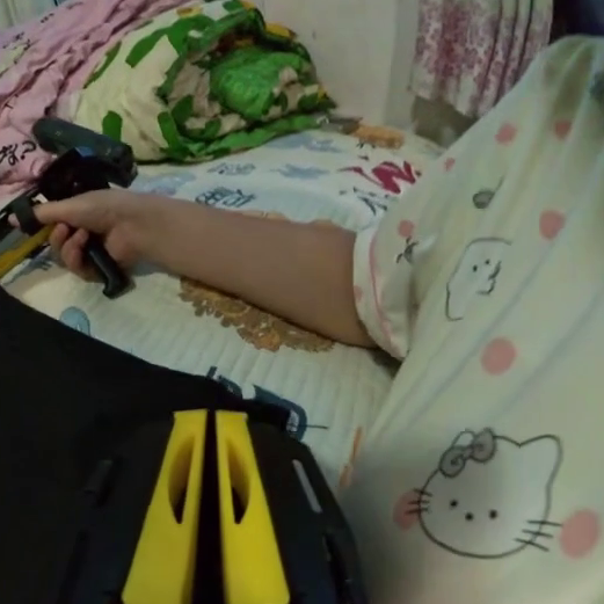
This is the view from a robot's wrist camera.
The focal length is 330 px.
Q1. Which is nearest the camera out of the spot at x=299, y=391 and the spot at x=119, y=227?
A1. Depth-wise, of the spot at x=299, y=391 and the spot at x=119, y=227, the nearer is the spot at x=299, y=391.

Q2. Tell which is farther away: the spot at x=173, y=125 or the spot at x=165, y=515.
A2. Between the spot at x=173, y=125 and the spot at x=165, y=515, the one lying at greater depth is the spot at x=173, y=125.

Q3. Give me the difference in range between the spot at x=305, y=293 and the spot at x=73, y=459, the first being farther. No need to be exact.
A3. The depth of the spot at x=305, y=293 minus the depth of the spot at x=73, y=459 comes out to 0.14 metres.

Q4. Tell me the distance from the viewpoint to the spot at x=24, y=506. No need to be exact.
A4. The depth of the spot at x=24, y=506 is 0.12 metres.

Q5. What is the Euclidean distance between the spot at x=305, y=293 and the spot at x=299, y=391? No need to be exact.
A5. From the spot at x=305, y=293 to the spot at x=299, y=391 it is 0.09 metres.

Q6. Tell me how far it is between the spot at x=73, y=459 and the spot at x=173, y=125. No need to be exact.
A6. The vector from the spot at x=73, y=459 to the spot at x=173, y=125 has a length of 0.62 metres.

